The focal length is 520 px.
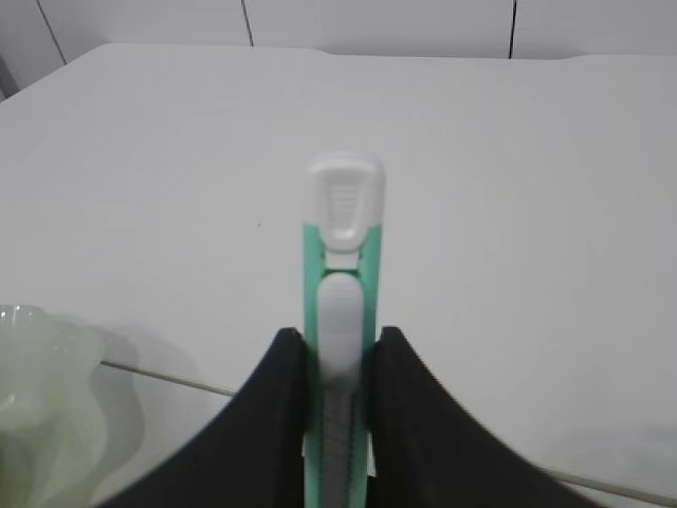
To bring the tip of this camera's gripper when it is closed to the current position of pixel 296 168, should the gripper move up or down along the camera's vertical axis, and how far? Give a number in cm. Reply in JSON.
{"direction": "up", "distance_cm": 9.7}

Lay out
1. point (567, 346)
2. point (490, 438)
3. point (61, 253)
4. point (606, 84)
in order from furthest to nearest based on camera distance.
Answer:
point (606, 84) > point (61, 253) > point (567, 346) > point (490, 438)

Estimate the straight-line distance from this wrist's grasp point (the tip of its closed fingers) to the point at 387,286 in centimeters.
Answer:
28.7

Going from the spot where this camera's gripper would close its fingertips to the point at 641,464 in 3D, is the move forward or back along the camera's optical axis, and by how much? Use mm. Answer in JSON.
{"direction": "forward", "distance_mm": 151}

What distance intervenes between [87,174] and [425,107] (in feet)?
1.343

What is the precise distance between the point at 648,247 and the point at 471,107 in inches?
11.42

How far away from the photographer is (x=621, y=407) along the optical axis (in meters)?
0.299

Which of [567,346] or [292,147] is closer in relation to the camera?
[567,346]

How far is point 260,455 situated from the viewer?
71 millimetres

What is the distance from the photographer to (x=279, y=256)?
449 millimetres

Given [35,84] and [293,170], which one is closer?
[293,170]

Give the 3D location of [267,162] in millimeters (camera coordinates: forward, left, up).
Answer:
(580, 82, 81)

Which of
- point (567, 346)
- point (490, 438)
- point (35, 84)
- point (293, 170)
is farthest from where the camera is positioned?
point (35, 84)

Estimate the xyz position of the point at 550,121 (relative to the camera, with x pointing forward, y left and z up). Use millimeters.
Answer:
(583, -234, 127)

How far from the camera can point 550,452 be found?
0.930 ft

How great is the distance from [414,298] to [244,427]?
12.63 inches

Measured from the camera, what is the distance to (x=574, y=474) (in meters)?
0.273

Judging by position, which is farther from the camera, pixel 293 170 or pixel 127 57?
pixel 127 57

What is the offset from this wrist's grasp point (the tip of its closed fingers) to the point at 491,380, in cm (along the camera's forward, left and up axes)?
(20.5, -9.5, -6.6)

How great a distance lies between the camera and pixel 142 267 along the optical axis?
460 mm

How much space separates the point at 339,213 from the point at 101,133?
0.681 meters

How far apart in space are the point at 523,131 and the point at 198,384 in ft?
1.400

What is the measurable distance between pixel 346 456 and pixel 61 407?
28.0cm

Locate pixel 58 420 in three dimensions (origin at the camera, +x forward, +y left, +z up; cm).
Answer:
(32.9, 17.7, -11.7)

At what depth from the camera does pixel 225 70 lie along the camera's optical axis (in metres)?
0.811

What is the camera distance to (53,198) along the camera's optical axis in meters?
0.569

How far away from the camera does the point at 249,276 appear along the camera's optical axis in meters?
0.434
